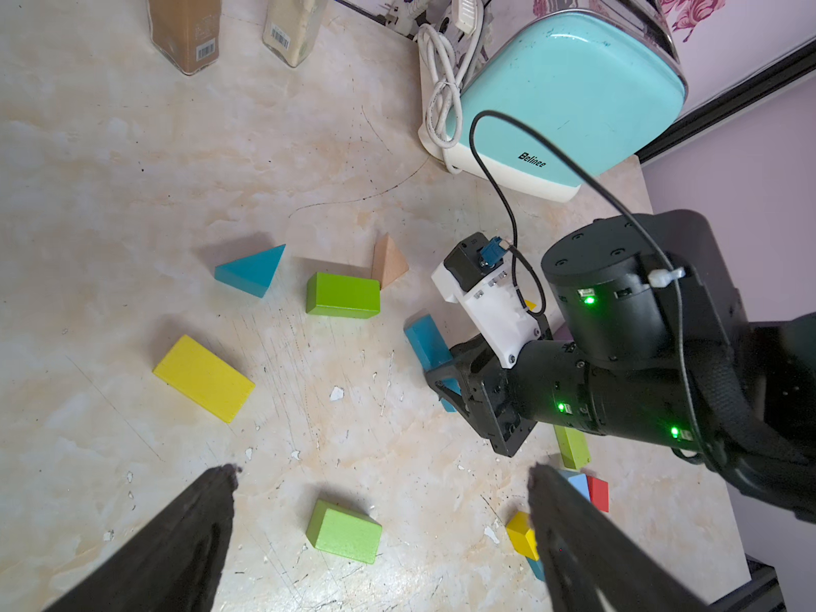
Report the longest visible dimension of the green block seen at x=342, y=532. 5.4 cm.
what is distance of the yellow block seen at x=189, y=368 to the camera It's 22.8 cm away.
What size is the yellow block seen at x=189, y=368 along its longest edge? Roughly 5.9 cm.
